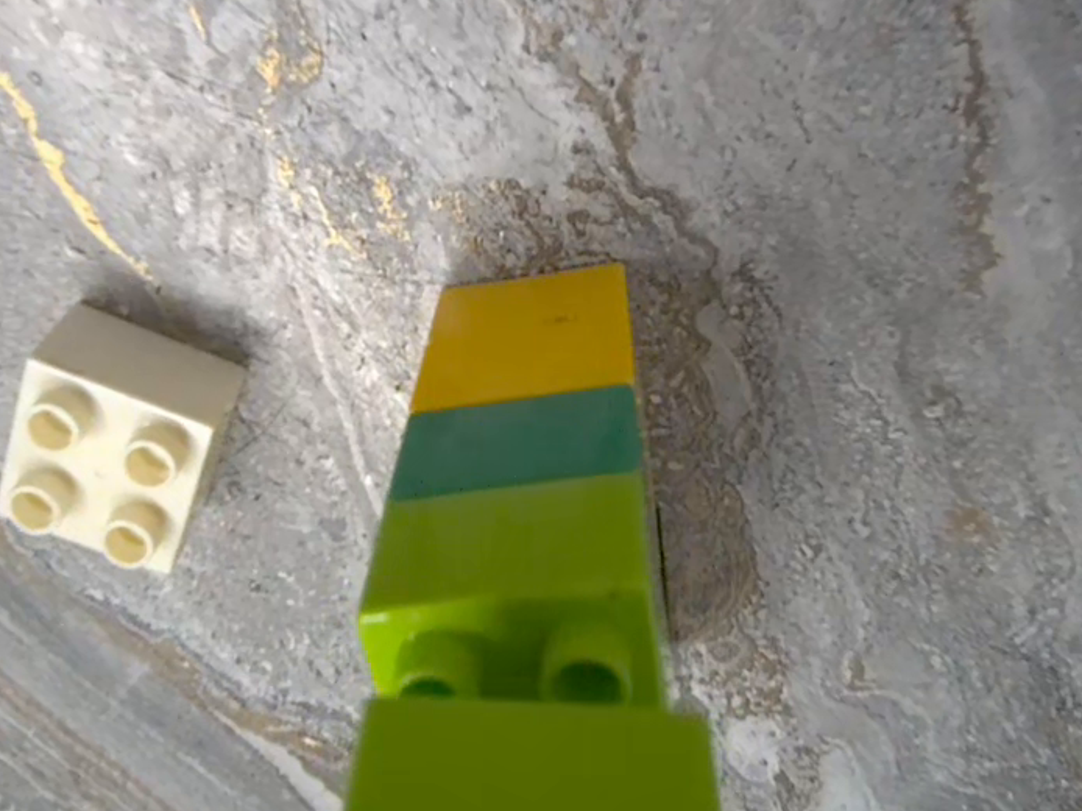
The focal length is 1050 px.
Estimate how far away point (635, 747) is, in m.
0.09
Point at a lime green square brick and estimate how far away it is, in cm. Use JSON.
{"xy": [515, 602], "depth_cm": 11.3}
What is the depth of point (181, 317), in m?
0.18
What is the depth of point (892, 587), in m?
0.20
